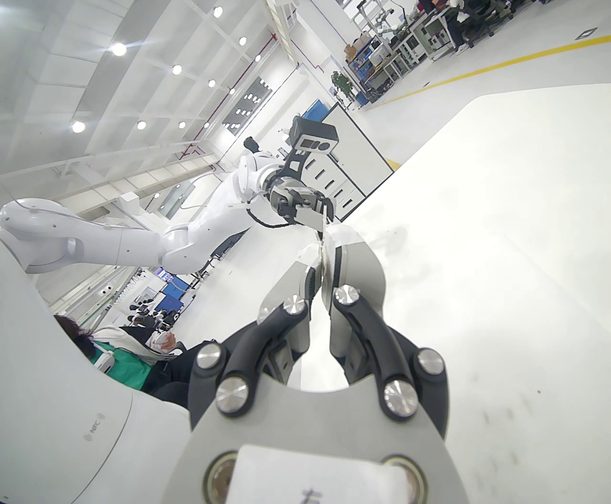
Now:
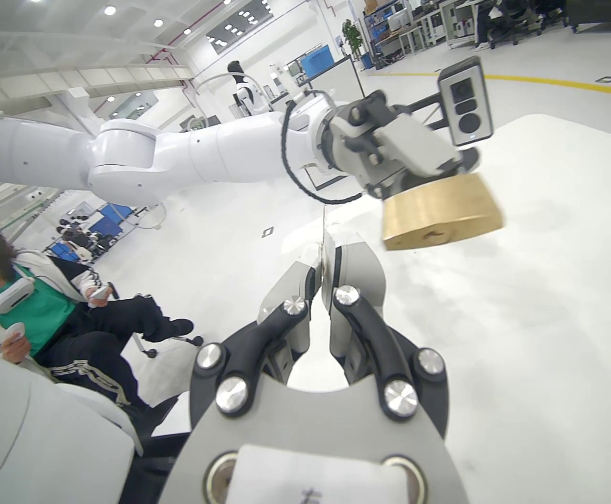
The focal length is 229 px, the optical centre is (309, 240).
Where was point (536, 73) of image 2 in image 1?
[520, 53]
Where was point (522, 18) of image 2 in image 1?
[489, 10]
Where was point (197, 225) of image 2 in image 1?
[244, 281]
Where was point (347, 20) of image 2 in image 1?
[334, 71]
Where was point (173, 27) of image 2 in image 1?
[195, 125]
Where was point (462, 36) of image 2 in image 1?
[440, 47]
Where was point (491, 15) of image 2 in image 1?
[459, 19]
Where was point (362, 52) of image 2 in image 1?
[355, 93]
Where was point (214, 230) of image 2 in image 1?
[259, 283]
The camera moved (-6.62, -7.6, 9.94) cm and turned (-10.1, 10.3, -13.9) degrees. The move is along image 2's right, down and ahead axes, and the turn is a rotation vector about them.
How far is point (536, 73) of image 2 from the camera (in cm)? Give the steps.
Same point in image 1: (520, 53)
Lens distortion: too large to triangulate
Estimated depth ≈ 215.5 cm
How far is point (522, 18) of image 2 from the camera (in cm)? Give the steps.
Same point in image 1: (489, 10)
Lens distortion: too large to triangulate
Estimated depth ≈ 306.6 cm
